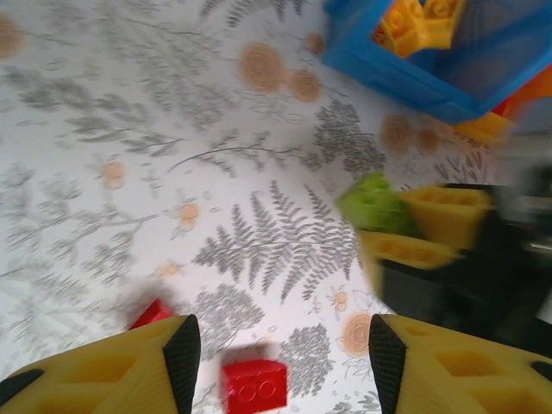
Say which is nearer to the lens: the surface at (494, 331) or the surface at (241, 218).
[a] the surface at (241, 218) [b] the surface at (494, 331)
[b] the surface at (494, 331)
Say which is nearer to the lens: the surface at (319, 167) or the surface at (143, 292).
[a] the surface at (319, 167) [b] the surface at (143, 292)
[b] the surface at (143, 292)
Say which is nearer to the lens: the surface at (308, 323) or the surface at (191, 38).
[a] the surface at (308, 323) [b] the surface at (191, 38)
[b] the surface at (191, 38)
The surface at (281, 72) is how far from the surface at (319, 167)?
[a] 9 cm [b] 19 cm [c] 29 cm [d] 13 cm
[a] 9 cm
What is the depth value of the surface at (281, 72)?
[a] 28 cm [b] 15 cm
[a] 28 cm
